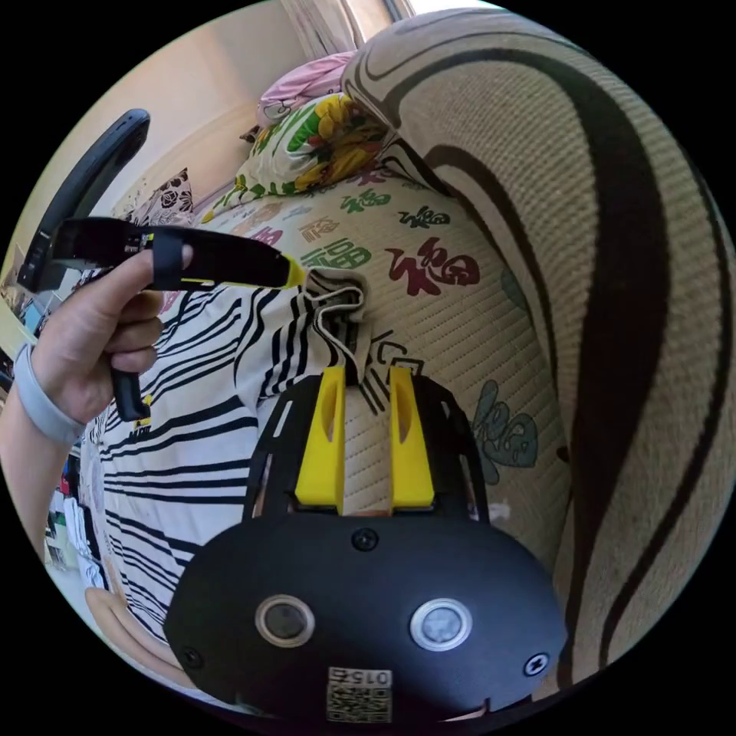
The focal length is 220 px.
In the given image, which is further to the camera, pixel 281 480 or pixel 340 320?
pixel 340 320

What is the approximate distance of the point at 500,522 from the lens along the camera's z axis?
0.111 metres

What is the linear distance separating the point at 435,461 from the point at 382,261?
24.0 centimetres

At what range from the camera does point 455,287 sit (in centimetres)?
20.6

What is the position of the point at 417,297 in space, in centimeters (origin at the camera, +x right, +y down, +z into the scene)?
(4.8, -7.7, 20.7)

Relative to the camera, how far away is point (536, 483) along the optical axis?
116 millimetres

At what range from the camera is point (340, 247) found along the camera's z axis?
10.62 inches

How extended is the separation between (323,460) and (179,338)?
342 mm

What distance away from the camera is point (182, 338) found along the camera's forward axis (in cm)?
25.1

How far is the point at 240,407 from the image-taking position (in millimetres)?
172

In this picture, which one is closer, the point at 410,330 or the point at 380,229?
the point at 410,330

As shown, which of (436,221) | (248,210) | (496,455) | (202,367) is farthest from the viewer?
(248,210)

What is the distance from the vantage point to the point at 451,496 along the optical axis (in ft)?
0.191

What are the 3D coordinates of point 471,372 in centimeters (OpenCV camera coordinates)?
(8.3, -0.1, 16.4)

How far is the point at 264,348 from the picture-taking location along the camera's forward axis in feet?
0.630

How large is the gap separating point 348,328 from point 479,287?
5.68 inches

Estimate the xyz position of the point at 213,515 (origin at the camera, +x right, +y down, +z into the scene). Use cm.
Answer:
(-13.9, 12.6, 13.7)

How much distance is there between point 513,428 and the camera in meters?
0.137

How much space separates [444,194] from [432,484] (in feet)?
1.400

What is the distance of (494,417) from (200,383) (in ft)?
0.958

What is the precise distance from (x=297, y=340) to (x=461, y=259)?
0.681ft

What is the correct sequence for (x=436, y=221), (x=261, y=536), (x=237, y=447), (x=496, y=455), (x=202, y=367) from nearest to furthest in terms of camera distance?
(x=261, y=536), (x=496, y=455), (x=237, y=447), (x=202, y=367), (x=436, y=221)

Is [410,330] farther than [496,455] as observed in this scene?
Yes
